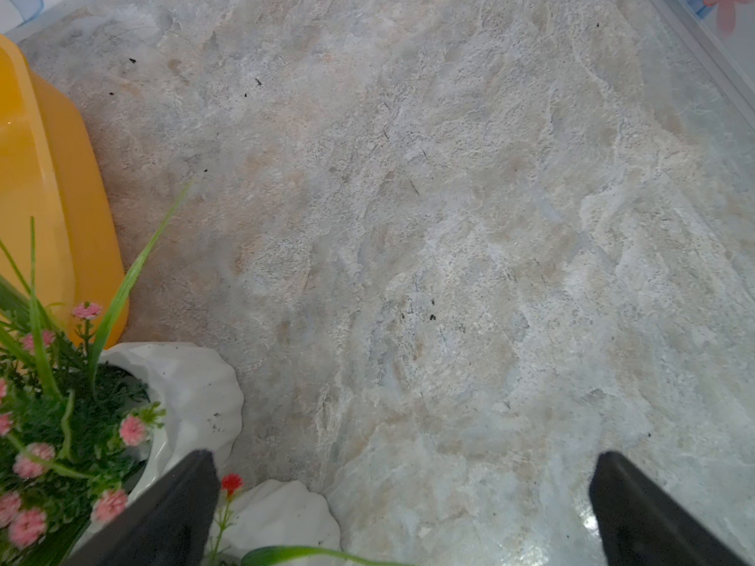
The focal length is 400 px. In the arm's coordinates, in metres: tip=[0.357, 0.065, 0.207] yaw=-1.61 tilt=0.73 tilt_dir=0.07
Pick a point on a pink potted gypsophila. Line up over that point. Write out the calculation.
Pink potted gypsophila: pixel (33, 421)
Where the gripper would land: (438, 398)
Error right in the picture ≈ -0.164 m
Error up in the picture ≈ -0.001 m
Picture right, in the arm's axes = (cos(yaw), sin(yaw)) = (cos(-1.61), sin(-1.61)) = (-0.039, -0.999)
Picture up, in the arm's axes = (-sin(yaw), cos(yaw)) = (0.999, -0.039)
Move = error right · picture right + error up · picture up = -0.164 · (-0.039, -0.999) + (-0.001) · (0.999, -0.039) = (0.005, 0.164) m
New position = tip + move = (0.357, 0.065) + (0.005, 0.164) = (0.362, 0.229) m
Length of the move = √(0.005² + 0.164²) = 0.164 m
Already lined up (within 0.02 m)? 0.164 ≥ 0.02, so no
